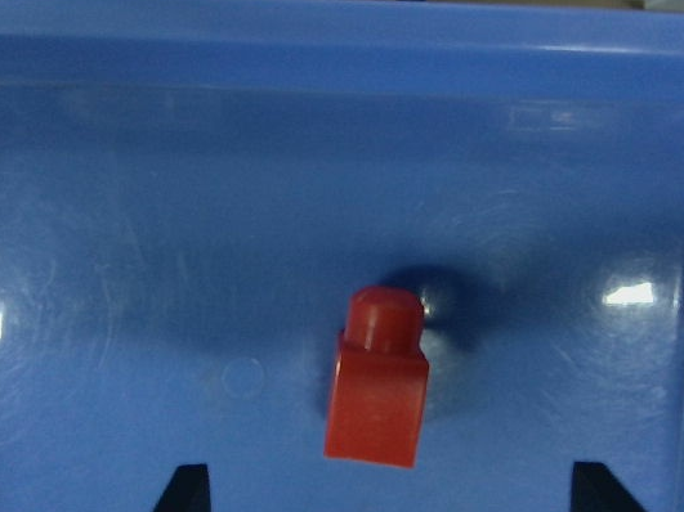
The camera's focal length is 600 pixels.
Query: How much distance separates the camera from point (x=54, y=474)? No need to be exact.
Result: 225 mm, roughly.
Query: How much distance separates the camera from point (x=584, y=290)? No need to be exact.
Result: 218 mm, roughly.
Query: How much distance separates the camera from the block at (x=376, y=384)? No need to be exact.
Result: 189 mm, roughly.
